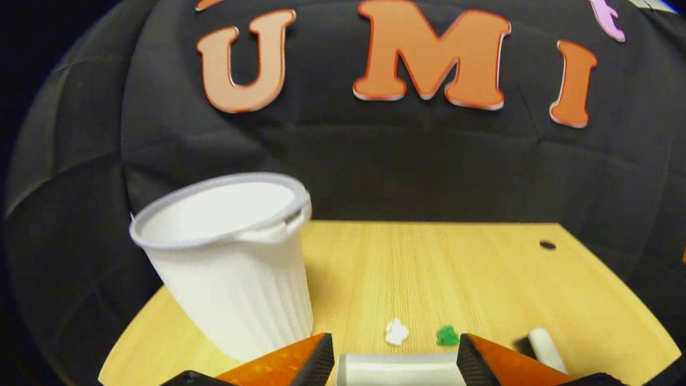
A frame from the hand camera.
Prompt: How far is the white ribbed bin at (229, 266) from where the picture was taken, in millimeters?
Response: 189 millimeters.

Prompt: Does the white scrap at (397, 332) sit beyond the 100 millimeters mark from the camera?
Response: Yep.

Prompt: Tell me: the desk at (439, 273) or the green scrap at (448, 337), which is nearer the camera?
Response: The green scrap.

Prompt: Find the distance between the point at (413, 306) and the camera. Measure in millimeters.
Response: 346 millimeters.

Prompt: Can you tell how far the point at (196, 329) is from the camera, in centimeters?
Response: 31.0 centimeters.

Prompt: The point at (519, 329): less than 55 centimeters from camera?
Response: Yep.

